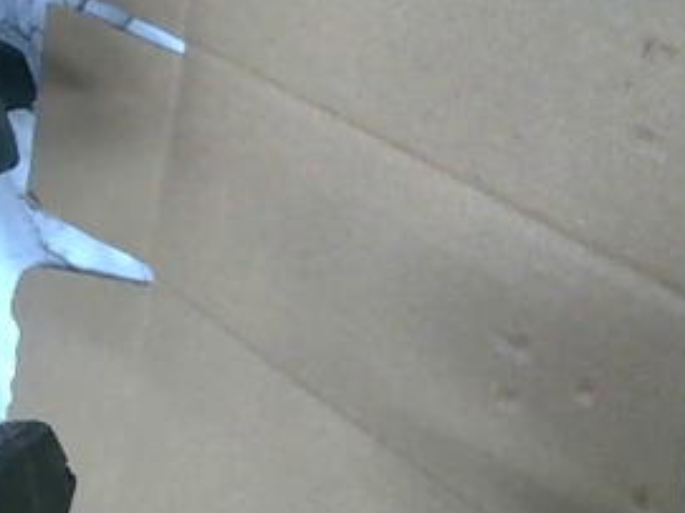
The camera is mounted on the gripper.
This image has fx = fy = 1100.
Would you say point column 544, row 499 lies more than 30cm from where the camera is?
No.
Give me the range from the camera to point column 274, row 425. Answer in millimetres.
About 213mm.
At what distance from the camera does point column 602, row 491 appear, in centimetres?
About 16.2cm.
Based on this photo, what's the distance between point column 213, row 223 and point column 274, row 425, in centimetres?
About 4.2cm.
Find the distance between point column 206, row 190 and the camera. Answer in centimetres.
About 22.1cm.
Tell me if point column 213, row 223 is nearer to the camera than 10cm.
No.
